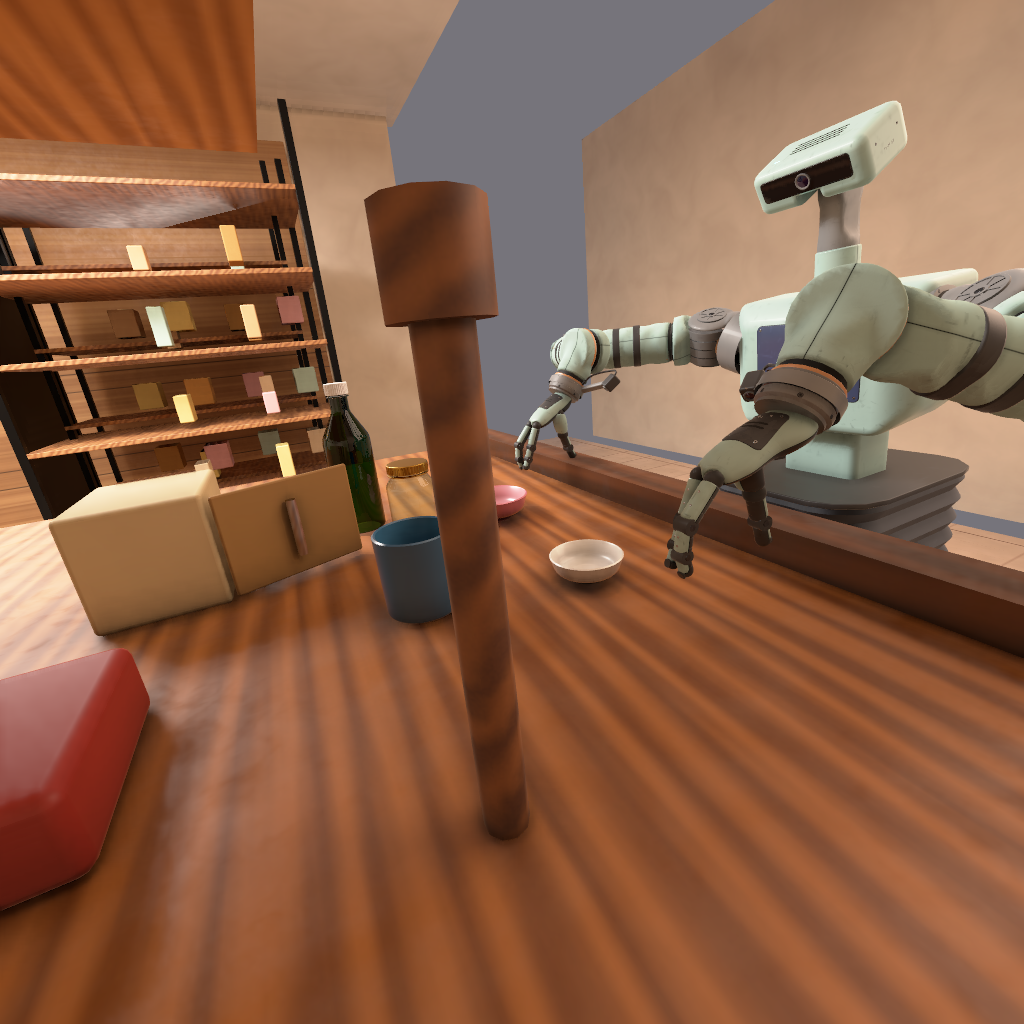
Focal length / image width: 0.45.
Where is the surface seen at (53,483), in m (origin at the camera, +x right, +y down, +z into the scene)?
(-2.717, -0.169, 2.875)

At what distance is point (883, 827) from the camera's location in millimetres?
247

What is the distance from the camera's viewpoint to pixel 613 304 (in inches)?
210.26

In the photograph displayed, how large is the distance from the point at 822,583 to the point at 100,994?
568mm

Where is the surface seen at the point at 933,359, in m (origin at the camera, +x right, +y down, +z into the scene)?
(0.314, -0.114, 0.362)

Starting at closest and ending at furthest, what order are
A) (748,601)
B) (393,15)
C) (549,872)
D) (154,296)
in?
(549,872)
(748,601)
(393,15)
(154,296)

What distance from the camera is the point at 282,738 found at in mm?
346

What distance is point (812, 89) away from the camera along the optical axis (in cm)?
315.8

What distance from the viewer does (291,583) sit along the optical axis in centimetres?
59.0

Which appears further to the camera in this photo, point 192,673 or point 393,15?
point 393,15

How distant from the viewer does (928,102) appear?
267.1 centimetres

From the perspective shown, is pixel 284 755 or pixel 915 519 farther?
pixel 915 519

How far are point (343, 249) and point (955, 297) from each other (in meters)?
4.741

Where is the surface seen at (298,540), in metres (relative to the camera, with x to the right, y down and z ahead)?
(-0.257, 0.034, 0.585)

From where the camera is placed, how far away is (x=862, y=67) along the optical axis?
2.898 meters

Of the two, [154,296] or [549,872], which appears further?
[154,296]

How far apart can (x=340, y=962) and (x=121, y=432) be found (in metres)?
4.082

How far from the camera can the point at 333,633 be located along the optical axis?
1.550 ft

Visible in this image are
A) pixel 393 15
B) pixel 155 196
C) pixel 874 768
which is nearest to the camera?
pixel 874 768

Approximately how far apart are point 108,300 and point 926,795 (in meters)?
4.535

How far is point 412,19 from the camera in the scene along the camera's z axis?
3.044 meters

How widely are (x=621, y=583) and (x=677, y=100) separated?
515.8cm

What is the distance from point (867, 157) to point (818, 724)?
77.8cm
